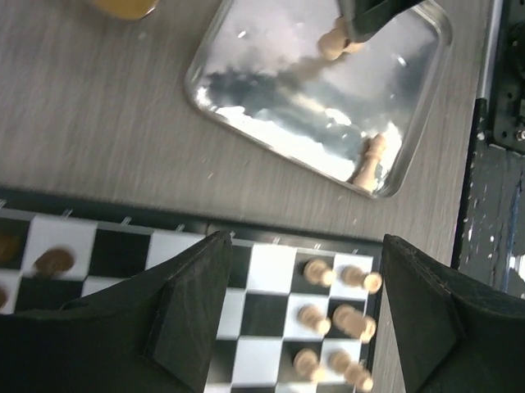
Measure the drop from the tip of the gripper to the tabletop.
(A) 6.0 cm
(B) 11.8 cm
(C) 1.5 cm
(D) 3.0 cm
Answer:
(B)
